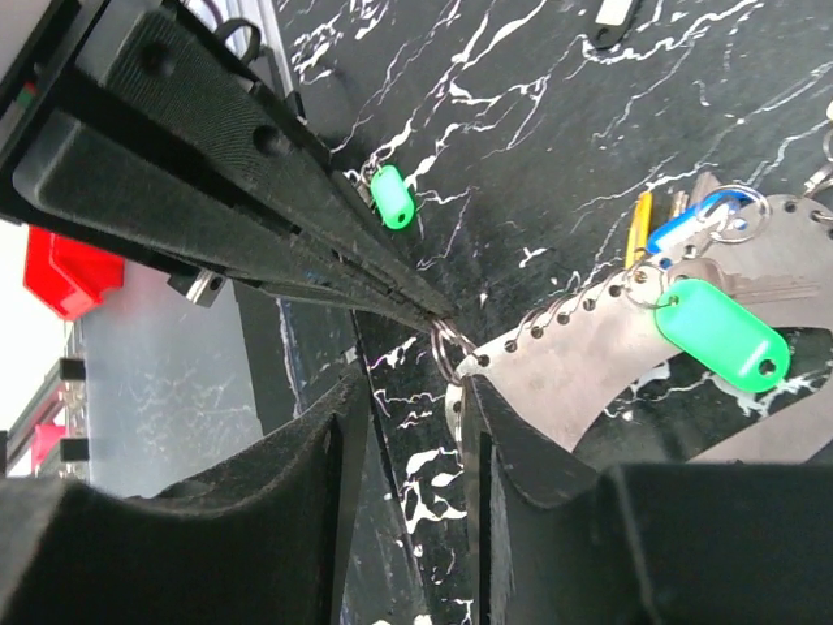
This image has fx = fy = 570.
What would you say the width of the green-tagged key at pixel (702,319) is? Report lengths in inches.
A grasp on the green-tagged key at pixel (702,319) requires a jaw opening of about 0.8 inches.
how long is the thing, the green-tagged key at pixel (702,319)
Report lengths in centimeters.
A ruler laid along the green-tagged key at pixel (702,319) would read about 4.8 centimeters.
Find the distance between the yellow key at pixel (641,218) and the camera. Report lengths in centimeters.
The depth of the yellow key at pixel (641,218) is 23.3 centimeters.
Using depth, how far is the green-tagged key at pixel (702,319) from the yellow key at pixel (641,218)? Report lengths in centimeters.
The estimated distance from the yellow key at pixel (641,218) to the green-tagged key at pixel (702,319) is 6.8 centimeters.
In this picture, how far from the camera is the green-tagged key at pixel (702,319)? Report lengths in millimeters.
The z-distance from the camera to the green-tagged key at pixel (702,319) is 180 millimeters.
